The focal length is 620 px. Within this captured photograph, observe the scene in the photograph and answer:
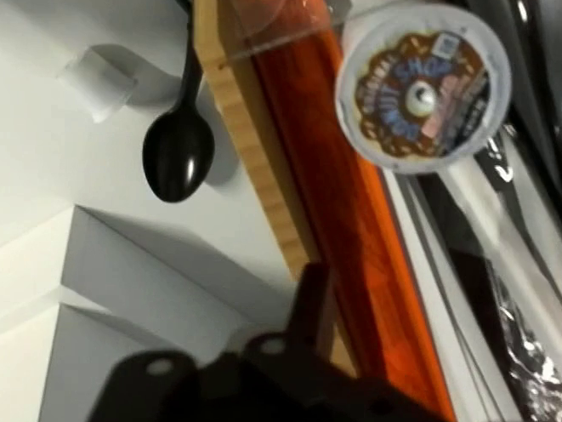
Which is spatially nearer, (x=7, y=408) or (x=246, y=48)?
(x=246, y=48)

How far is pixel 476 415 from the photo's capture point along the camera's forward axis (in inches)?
9.19

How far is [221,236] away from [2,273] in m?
0.21

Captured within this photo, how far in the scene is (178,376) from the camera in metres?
0.11

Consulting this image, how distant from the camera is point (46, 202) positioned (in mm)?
642

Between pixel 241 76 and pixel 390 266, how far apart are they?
0.09 meters

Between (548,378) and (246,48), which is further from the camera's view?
(548,378)

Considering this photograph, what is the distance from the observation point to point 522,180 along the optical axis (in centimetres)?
20.6

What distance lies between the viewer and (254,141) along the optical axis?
0.611ft

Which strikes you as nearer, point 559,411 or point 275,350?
point 275,350

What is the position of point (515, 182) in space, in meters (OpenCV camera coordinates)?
(0.082, -0.010, 0.208)

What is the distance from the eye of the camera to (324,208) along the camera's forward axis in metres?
0.22

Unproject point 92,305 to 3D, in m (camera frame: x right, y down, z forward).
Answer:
(-0.169, 0.087, 0.603)

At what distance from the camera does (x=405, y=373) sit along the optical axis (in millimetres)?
236

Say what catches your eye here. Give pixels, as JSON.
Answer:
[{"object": "capsule", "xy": [422, 88]}]

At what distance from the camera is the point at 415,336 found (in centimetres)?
23.3

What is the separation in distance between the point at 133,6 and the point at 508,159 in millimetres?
382

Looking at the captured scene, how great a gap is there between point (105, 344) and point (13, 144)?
0.20 m
